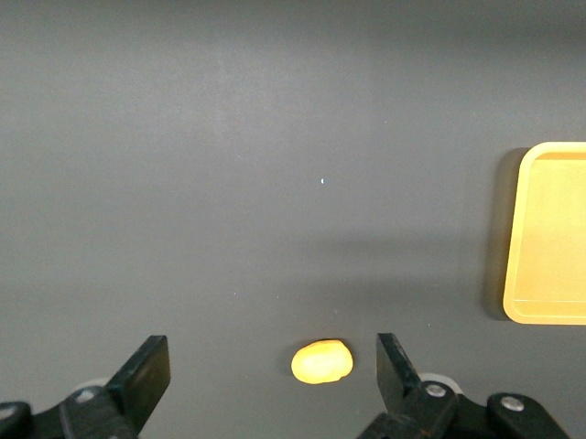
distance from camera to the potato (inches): 20.4
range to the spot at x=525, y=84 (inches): 19.0
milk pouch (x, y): No milk pouch visible
